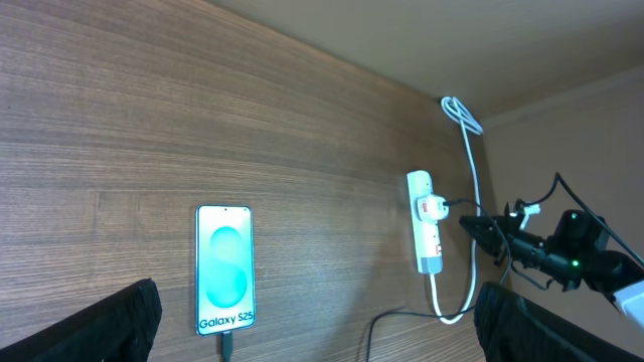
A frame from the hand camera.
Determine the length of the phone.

14 cm

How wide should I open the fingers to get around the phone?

7 cm

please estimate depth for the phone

38 cm

